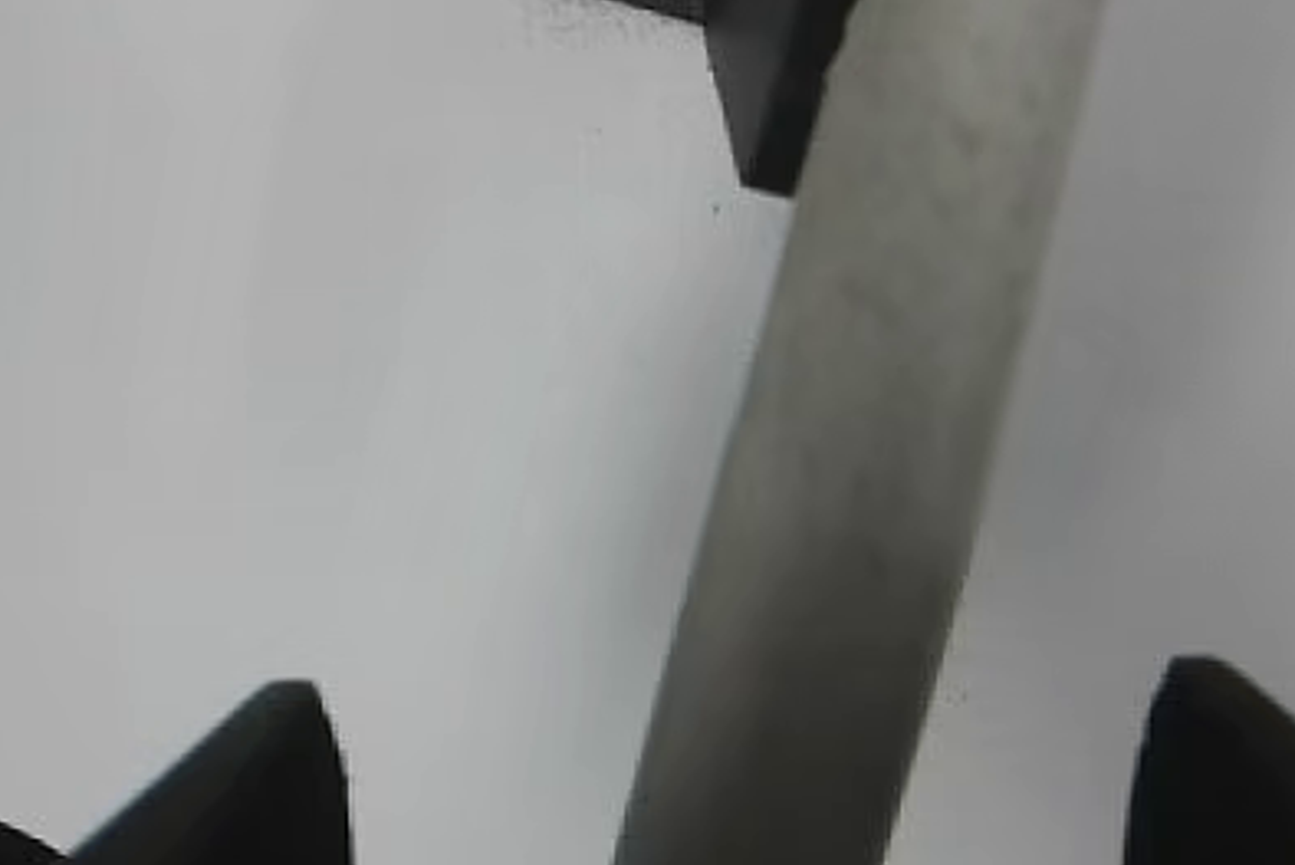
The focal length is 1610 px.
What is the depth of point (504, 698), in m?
0.276
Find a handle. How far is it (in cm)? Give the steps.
Position in the image: (925, 323)
Edge pixels: (734, 425), (981, 493)
Apparent size = sqrt((981 - 734)**2 + (493 - 425)**2) = 256 px
Physical size ~ 1.8 cm
Distance from the camera = focal length * physical size / apparent size = 1610 * 1.8 / 256 = 11.3 cm
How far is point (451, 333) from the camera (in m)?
0.251
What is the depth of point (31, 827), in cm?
27.8
